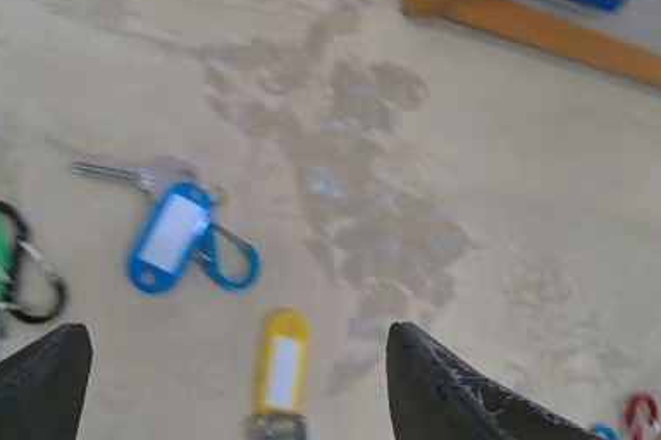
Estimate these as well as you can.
Trading the positions of the blue-tagged key at x=179, y=222 and the yellow key at x=286, y=337, which of them, the blue-tagged key at x=179, y=222 or the yellow key at x=286, y=337, moves to the left? the yellow key
In image pixel coordinates, with x growing rightward, does the yellow key at x=286, y=337 have a larger x value than the blue-tagged key at x=179, y=222? yes
